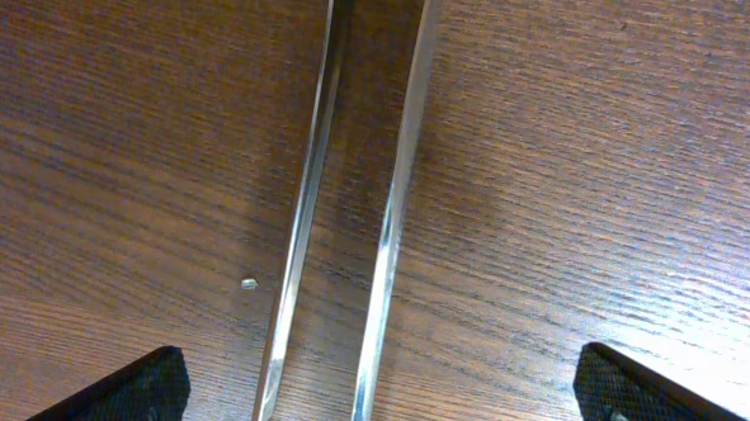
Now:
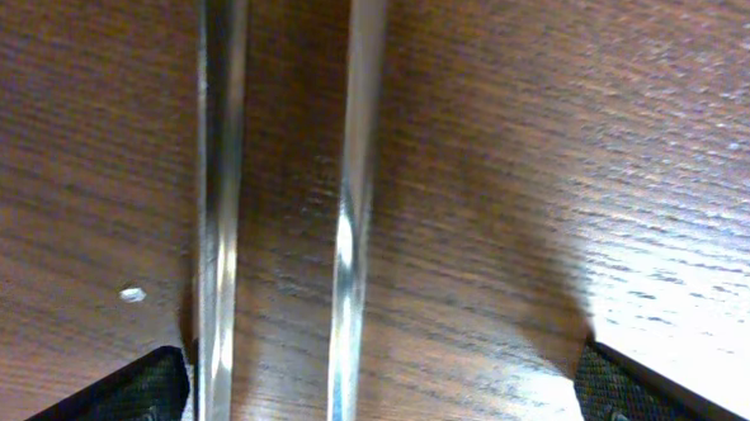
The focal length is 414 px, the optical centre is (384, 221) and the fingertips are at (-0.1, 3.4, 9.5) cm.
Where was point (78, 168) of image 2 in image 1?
[225, 193]
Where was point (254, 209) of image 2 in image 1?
[340, 225]
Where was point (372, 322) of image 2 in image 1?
[418, 310]
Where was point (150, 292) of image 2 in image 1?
[261, 282]
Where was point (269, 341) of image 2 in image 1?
[342, 323]
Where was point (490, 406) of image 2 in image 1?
[507, 383]
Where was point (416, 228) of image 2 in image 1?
[452, 241]
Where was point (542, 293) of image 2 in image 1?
[544, 291]
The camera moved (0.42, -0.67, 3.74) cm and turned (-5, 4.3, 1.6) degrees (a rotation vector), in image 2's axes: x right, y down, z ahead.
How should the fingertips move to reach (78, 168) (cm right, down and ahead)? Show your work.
In image 1: (225, 193)
Lens distortion: small
Corrected for the turn = (225, 193) rotated by (5, -4.3, -1.6) degrees = (185, 160)
Disparity in x = 185 − 78 = 107 px
Pixels from centre = 185 − 384 = -199 px
Depth = (focal length × move right − pixels from centre × move ahead) / disparity = (414 × 0.42 − (-199) × 3.74) / 107 = (173.88 − (-744.26)) / 107 = 918.14 / 107 = 8.6 cm
Right of the camera ≈ -6.5 cm
Down from the camera ≈ -1.1 cm
Offset = (right, down, depth) − fingertips = (-6.5, -1.1, 8.6) − (-0.1, 3.4, 9.5) = (-6.4, -4.5, -0.9) cm
If I closed now, would that point be between the fingertips? no
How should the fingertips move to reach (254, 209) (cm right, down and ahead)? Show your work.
In image 1: (340, 225)
Lens distortion: small
Corrected for the turn = (340, 225) rotated by (5, -4.3, -1.6) degrees = (308, 190)
Disparity in x = 308 − 254 = 54 px
Pixels from centre = 308 − 384 = -76 px
Depth = (focal length × move right − pixels from centre × move ahead) / disparity = (414 × 0.42 − (-76) × 3.74) / 54 = (173.88 − (-284.24)) / 54 = 458.12 / 54 = 8.5 cm
Right of the camera = (x − centre x) × depth / focal length = (254 − 384) × 8.5 / 414 = -2.7 cm
Down from the camera = (y − centre y) × depth / focal length = (209 − 221) × 8.5 / 414 = -0.2 cm
Offset = (right, down, depth) − fingertips = (-2.7, -0.2, 8.5) − (-0.1, 3.4, 9.5) = (-2.6, -3.6, -1.0) cm
If I closed now, would that point be between the fingertips? no
